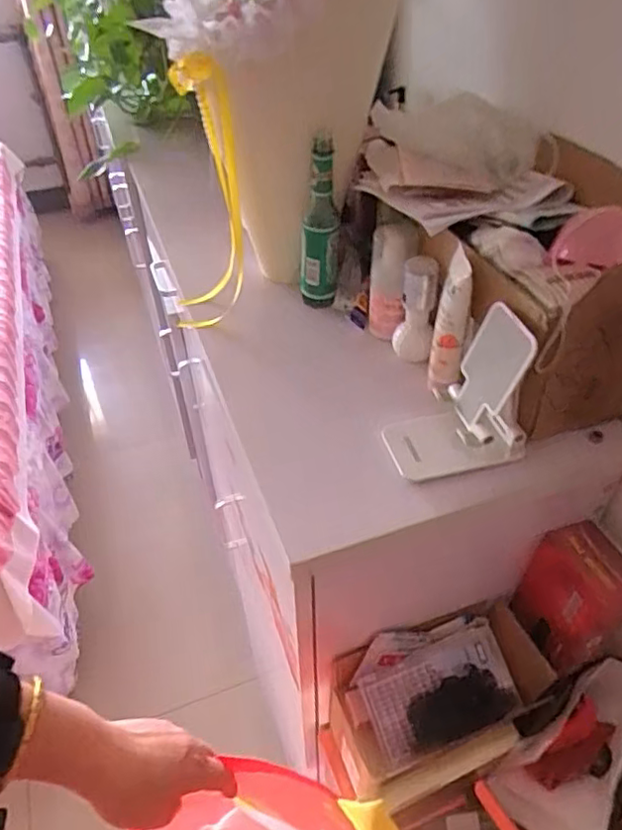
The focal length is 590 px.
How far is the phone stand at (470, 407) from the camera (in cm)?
46.9
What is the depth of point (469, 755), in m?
0.528
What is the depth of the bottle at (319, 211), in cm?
63.2
